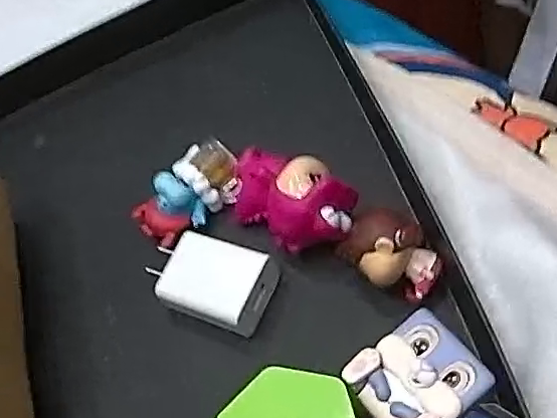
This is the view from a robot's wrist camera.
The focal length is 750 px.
**Would a person facing the camera see the rabbit cube at (420, 379) to the right of the blue toy at (184, 190)?**
No.

**If some code reports x(the pink toy at (285, 193)) < x(the rabbit cube at (420, 379)) for this photo, which way across the image, right or left, does its x-axis run?**
Right.

**Sliding the pink toy at (285, 193) away from the blue toy at (184, 190)? Push it right or left, as the camera sees it?**
Right.

**Plotting raw top-origin pixel (x, y) centers on a standard y-up chart, which point sits nearer the chart's bottom, the rabbit cube at (420, 379) or the pink toy at (285, 193)?**
The pink toy.

